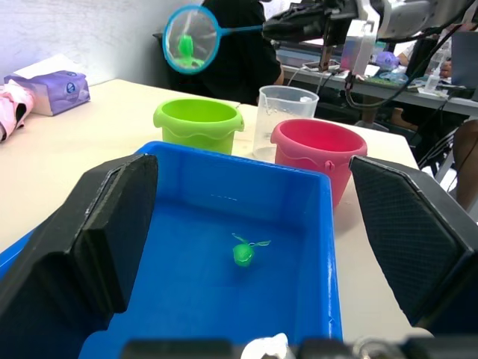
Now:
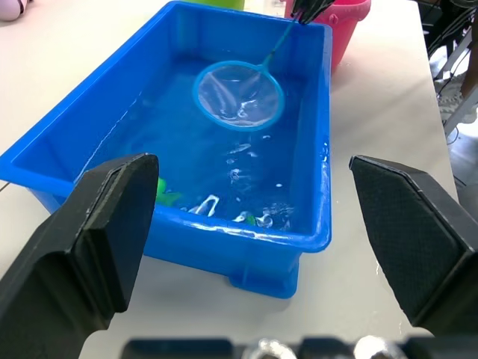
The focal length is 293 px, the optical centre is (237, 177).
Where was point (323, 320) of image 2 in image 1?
out of view
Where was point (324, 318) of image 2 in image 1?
out of view
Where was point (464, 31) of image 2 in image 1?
[445, 154]
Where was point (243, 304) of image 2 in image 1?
out of view
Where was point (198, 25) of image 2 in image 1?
[183, 166]
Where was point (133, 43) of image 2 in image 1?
hidden
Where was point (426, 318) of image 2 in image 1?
on the gripper
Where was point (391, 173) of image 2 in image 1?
on the gripper
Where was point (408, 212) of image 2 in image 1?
on the gripper
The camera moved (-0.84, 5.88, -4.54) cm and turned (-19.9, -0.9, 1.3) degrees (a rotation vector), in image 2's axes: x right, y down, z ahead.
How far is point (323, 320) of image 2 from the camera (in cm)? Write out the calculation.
Match in image 1: out of view, so can't triangulate
Depth ~ 18.2 cm
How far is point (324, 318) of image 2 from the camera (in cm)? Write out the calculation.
Match in image 1: out of view, so can't triangulate
Depth ~ 18.3 cm
